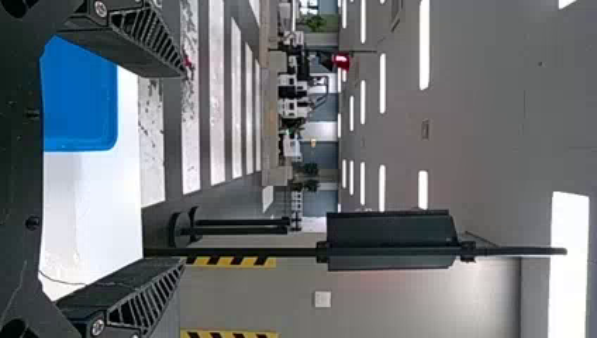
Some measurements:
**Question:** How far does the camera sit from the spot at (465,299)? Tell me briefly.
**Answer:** 2.21 m.

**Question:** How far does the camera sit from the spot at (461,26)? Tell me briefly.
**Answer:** 3.06 m.

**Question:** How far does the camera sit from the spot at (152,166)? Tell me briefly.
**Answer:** 1.96 m.

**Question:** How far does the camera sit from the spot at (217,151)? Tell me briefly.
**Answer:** 3.30 m.

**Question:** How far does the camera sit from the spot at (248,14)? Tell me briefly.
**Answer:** 4.88 m.

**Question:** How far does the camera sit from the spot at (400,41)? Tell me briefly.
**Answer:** 4.99 m.

